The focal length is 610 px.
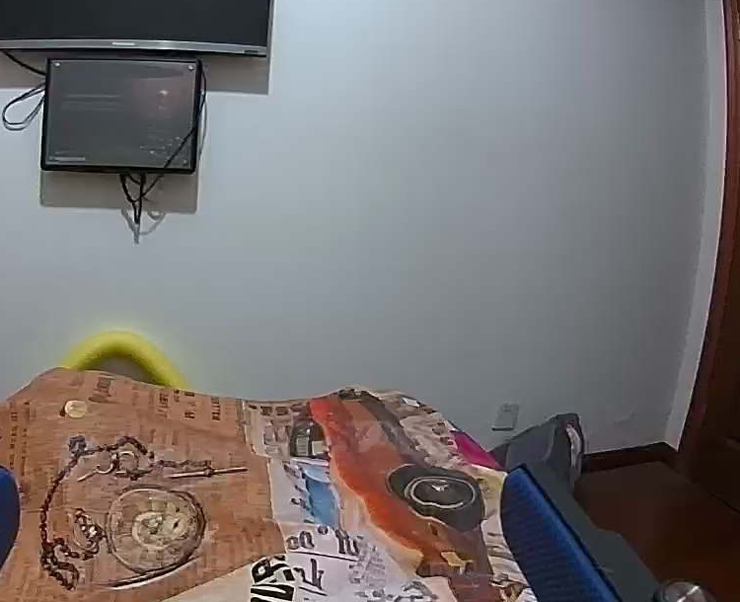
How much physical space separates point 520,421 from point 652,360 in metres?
0.641

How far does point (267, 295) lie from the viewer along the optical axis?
1.644 m

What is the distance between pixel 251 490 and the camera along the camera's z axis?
757mm

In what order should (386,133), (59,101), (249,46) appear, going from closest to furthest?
1. (59,101)
2. (249,46)
3. (386,133)

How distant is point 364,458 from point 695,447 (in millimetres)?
1802

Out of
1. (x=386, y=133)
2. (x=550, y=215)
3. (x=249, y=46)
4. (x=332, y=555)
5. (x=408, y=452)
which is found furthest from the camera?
(x=550, y=215)

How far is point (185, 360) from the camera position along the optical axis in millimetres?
1608

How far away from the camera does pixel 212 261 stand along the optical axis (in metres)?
1.574

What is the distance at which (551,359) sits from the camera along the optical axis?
2014mm

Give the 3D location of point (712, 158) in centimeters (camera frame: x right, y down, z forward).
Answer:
(138.0, -54.4, 207.8)

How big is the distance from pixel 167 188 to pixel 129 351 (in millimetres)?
448

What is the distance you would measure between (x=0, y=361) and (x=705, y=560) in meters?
2.224

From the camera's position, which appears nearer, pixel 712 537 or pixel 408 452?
pixel 408 452

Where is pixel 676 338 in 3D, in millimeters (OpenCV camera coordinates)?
(1243, 149, 2216)

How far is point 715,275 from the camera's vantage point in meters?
2.079

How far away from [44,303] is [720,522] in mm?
2321

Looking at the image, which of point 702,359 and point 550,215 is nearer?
point 550,215

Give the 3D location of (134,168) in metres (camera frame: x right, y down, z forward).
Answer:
(-0.576, -0.334, 1.399)

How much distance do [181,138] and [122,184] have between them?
0.666 ft

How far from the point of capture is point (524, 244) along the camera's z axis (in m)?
1.878

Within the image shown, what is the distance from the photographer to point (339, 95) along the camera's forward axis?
1.592 meters

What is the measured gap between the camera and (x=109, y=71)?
131.5 centimetres

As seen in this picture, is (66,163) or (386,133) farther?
(386,133)
